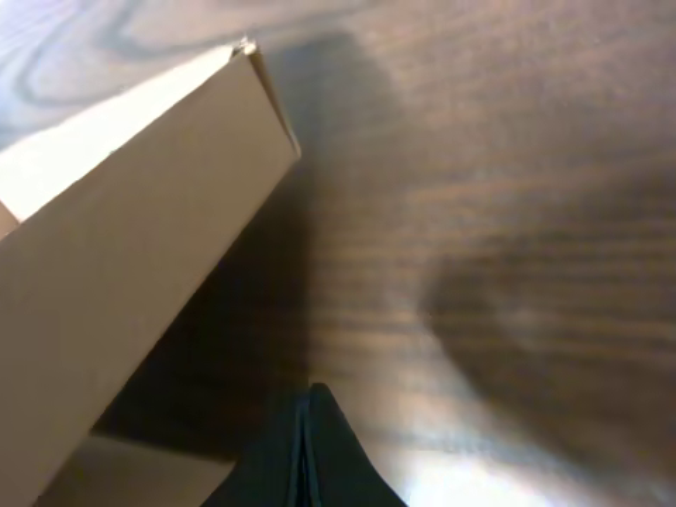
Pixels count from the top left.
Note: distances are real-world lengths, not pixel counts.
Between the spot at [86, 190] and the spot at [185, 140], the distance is 0.03 m.
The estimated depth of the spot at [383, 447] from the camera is 0.14 m.
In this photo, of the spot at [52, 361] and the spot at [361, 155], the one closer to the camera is the spot at [52, 361].
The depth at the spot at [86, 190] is 0.09 m.
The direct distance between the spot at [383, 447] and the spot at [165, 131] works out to 0.11 m.
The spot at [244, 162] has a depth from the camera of 0.13 m.
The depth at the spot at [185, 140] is 0.11 m.
